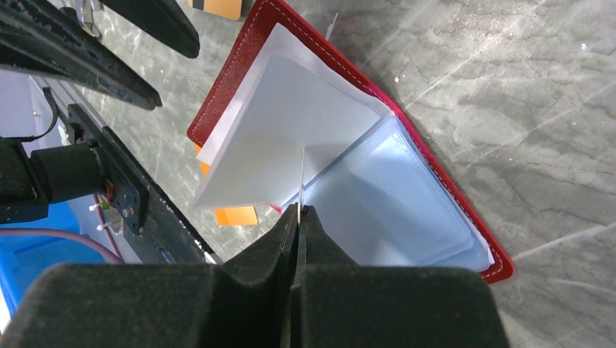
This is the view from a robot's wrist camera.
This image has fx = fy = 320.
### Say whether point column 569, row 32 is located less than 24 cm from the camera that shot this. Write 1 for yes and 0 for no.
1

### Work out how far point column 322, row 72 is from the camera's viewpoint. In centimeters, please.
14.5

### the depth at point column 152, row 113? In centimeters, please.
29.2

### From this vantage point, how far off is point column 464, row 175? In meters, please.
0.132

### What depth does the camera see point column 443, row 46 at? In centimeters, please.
12.6

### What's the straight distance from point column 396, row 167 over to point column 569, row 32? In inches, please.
3.0

